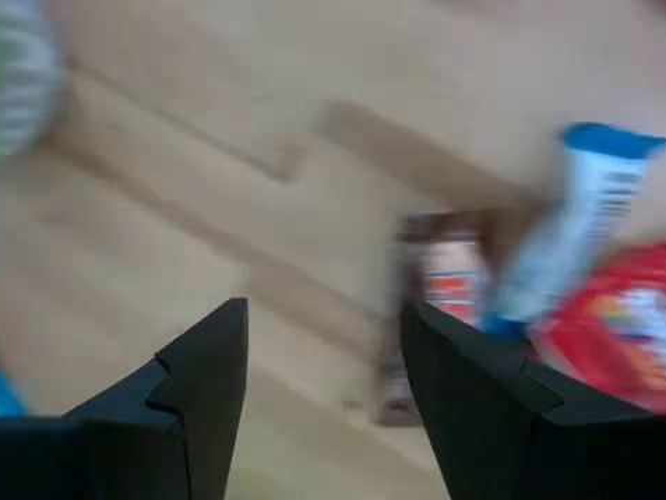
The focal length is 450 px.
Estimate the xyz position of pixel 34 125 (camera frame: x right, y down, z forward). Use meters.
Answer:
(-0.136, -0.057, 0.194)

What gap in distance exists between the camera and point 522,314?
179mm

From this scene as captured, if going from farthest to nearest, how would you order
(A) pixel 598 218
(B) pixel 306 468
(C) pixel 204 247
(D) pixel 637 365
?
(B) pixel 306 468, (C) pixel 204 247, (D) pixel 637 365, (A) pixel 598 218

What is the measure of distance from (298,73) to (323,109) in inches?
0.71

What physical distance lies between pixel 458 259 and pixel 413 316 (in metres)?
0.079

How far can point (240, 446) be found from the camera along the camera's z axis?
237mm

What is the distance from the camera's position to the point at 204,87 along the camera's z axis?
0.194 meters

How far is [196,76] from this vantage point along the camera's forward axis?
19.3cm

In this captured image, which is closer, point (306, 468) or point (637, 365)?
point (637, 365)

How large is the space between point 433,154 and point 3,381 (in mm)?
273

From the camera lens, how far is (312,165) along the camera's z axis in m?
0.194

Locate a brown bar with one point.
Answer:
(443, 299)

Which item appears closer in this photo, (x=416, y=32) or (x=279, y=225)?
(x=416, y=32)

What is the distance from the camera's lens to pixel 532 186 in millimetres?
182

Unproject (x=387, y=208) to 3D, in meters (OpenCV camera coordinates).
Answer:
(0.022, -0.017, 0.194)

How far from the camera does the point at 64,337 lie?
24.1cm

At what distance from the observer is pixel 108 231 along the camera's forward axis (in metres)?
0.219

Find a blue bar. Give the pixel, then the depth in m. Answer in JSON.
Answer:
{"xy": [570, 222], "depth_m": 0.163}

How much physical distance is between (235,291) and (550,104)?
0.153 m
